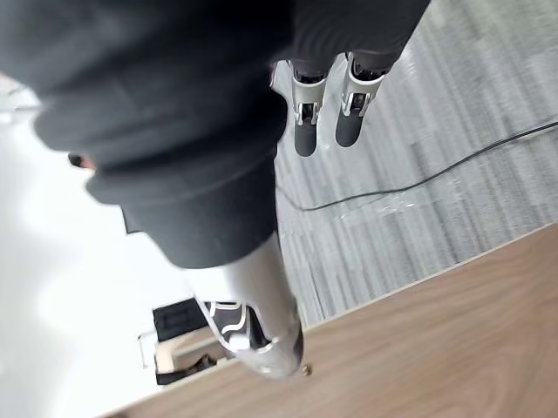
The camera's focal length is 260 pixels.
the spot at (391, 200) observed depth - 0.840 meters
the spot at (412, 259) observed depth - 0.813 meters
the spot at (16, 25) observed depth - 0.036 meters
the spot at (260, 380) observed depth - 0.209 meters
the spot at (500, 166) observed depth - 0.569 meters
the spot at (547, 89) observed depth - 0.474 meters
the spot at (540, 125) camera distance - 0.496 meters
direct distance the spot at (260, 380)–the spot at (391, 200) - 0.767 meters
